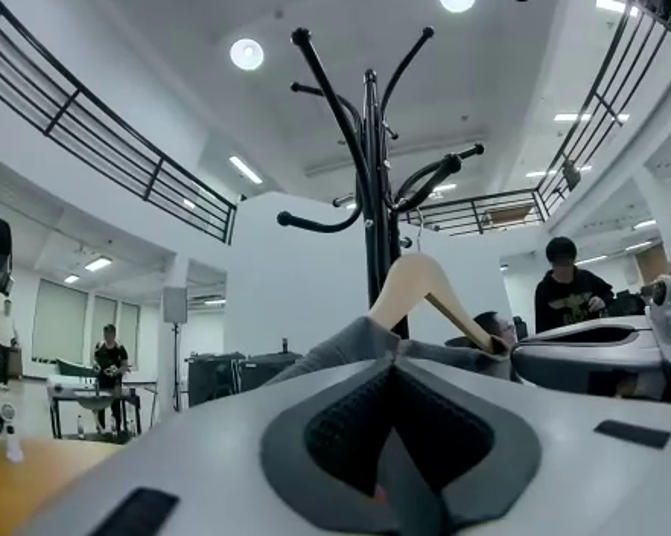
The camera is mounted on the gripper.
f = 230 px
Input: From where this photo was taken, how far away is the coat rack?
Output: 0.32 m
Input: Need to know the nearer one: the surface at [314, 102] or the surface at [373, 104].
Output: the surface at [373, 104]
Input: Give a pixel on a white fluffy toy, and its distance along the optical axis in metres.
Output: The camera can't see the white fluffy toy from here.
Input: Which is farther out, the surface at [253, 114] or the surface at [434, 142]?
Output: the surface at [434, 142]
